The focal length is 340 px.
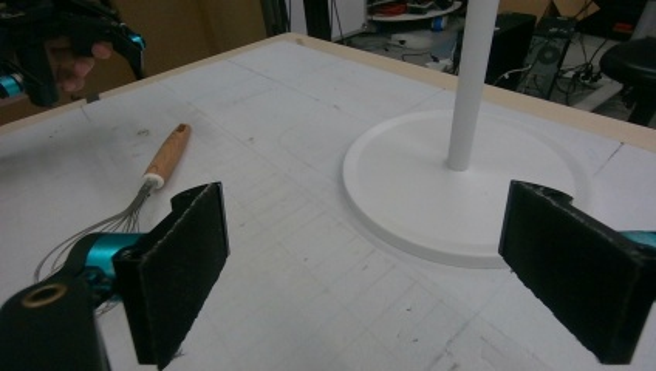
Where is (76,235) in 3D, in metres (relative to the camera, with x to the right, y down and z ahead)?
(-0.222, 0.045, 0.296)

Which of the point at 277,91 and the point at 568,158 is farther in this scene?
the point at 277,91

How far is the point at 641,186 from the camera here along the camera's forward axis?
0.890 feet

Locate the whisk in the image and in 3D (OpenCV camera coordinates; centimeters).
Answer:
(166, 158), at (-16.7, -2.8, 34.8)

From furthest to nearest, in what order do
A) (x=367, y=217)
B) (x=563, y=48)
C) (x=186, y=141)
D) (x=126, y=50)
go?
1. (x=563, y=48)
2. (x=186, y=141)
3. (x=126, y=50)
4. (x=367, y=217)

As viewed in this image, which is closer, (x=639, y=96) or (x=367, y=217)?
(x=367, y=217)

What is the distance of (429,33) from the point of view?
268.1 centimetres

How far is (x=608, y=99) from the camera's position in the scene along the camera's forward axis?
151.9 cm

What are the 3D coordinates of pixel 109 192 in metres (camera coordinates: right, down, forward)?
(-0.223, 0.008, 0.341)

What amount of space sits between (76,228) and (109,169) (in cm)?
9.3

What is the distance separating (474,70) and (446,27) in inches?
116.33

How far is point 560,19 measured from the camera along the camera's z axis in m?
1.573

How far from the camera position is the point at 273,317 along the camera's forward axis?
21.7 centimetres

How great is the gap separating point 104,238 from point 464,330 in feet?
0.640

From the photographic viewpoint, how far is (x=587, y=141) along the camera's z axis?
0.325 meters

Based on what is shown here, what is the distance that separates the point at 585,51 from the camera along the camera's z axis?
2087mm

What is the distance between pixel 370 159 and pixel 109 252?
0.880ft

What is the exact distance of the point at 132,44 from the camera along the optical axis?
1.107 feet
